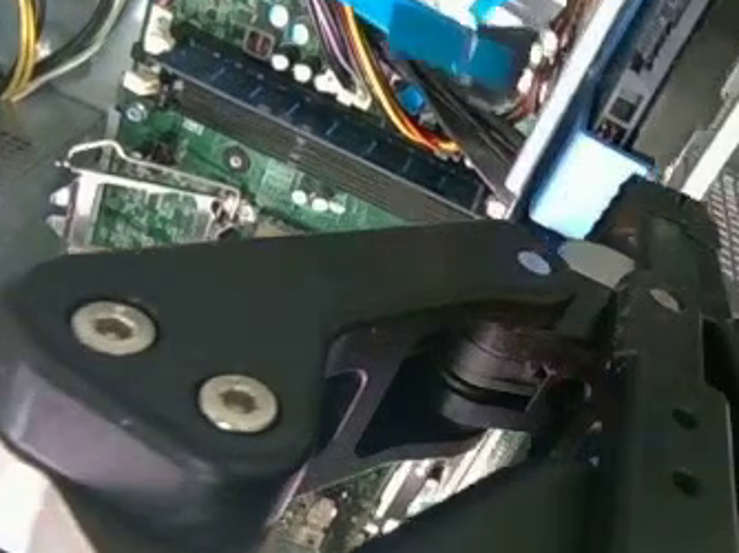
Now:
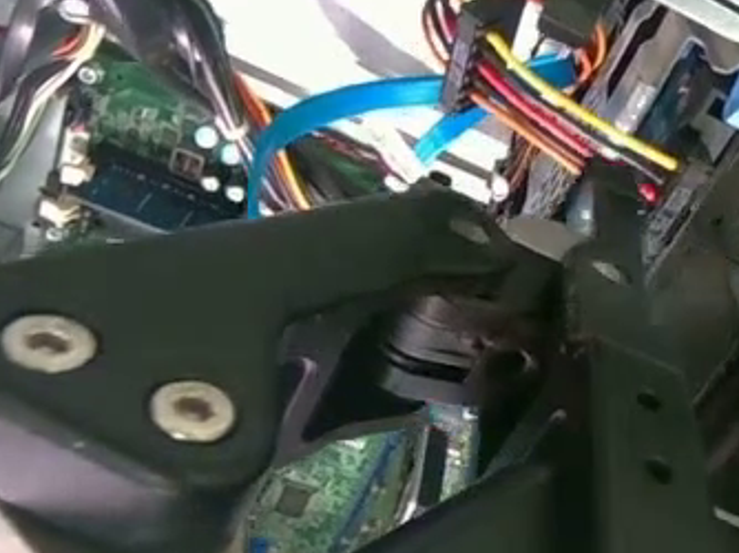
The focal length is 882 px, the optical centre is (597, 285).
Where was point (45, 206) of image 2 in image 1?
[128, 78]
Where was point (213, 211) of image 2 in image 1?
[281, 91]
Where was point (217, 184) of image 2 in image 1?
[286, 62]
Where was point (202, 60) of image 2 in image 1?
out of view
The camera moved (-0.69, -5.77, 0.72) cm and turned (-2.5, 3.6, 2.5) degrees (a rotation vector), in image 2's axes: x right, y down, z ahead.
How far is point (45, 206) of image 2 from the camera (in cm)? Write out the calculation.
In image 1: (128, 78)
Lens distortion: too large to triangulate
Estimated depth: about 31.1 cm
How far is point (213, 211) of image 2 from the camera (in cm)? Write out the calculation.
In image 1: (281, 91)
Lens distortion: small
With the camera's turn undone = (281, 91) rotated by (2.5, -3.6, -2.5) degrees = (204, 60)
Shift in y = 60 - 211 = -151 px
Pixels from centre = 60 - 285 = -225 px
Depth = (focal length * move down - pixels from centre * move ahead) / shift = (882 * (-5.77) - (-225) * 0.72) / (-151) = (-5089.14 - (-162)) / (-151) = -4927.14 / (-151) = 32.6 cm
